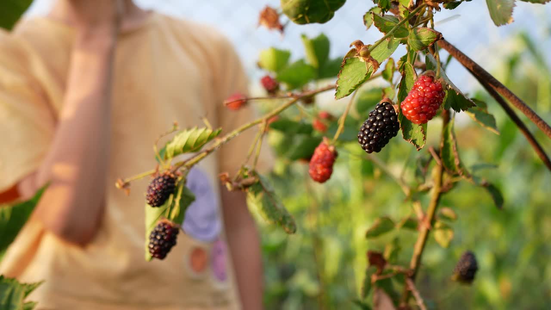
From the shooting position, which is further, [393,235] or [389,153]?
[393,235]

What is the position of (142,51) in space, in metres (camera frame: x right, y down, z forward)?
(-0.29, -0.22, 1.06)

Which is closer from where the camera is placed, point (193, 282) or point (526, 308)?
point (193, 282)

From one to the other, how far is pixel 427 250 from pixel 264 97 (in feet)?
6.66

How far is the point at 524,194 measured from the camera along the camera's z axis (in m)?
1.77

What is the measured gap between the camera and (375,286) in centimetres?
44

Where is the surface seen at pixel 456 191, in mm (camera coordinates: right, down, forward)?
(710, 145, 1935)

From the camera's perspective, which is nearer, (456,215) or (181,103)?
(456,215)

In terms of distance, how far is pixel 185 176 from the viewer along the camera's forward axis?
0.34m

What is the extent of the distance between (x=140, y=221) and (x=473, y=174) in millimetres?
690

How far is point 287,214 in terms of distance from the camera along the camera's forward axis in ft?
1.18

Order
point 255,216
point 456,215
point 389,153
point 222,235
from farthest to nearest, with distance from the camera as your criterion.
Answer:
point 255,216 > point 222,235 > point 389,153 > point 456,215

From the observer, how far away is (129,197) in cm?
97

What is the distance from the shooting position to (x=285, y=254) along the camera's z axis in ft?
7.51

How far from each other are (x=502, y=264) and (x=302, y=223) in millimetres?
991

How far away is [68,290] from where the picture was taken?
874 millimetres

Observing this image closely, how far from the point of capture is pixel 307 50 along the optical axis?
53cm

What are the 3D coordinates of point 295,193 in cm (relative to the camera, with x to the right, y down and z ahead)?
(11, 22, 283)

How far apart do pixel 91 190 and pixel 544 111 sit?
48.4 inches

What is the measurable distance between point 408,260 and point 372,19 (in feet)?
1.28

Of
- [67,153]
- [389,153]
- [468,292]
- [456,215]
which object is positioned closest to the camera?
[456,215]

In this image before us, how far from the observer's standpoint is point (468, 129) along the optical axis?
3.54 metres

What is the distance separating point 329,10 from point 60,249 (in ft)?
2.54
